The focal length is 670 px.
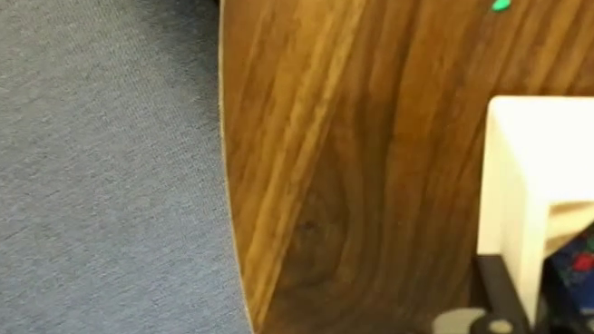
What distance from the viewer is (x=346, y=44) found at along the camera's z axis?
19.1 cm

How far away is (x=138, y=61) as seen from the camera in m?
0.85

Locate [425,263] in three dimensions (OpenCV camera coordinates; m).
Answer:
(0.042, 0.032, 0.213)

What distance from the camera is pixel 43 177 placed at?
0.89 meters

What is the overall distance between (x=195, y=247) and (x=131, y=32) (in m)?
0.28

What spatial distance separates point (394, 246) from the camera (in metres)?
0.21

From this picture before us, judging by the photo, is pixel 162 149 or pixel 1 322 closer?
pixel 162 149

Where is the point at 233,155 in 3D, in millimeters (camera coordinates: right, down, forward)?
(-19, -3, 207)

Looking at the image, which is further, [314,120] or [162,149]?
[162,149]

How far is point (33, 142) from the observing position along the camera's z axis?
88.1 cm

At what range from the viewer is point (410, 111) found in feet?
0.64

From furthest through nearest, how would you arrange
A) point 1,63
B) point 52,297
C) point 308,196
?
point 52,297 → point 1,63 → point 308,196

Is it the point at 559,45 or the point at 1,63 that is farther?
the point at 1,63

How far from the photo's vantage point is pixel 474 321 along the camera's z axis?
12.3cm

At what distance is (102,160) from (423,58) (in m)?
0.75

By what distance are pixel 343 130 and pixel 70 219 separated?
77.6cm

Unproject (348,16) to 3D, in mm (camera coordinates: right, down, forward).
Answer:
(15, -41, 189)

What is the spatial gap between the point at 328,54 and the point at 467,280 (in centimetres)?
8.6

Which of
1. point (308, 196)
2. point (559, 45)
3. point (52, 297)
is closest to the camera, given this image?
point (559, 45)

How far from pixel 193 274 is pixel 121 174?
16.1 cm

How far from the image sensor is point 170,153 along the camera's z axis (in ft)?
2.87

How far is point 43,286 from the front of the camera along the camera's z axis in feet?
3.11

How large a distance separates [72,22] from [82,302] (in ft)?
1.22
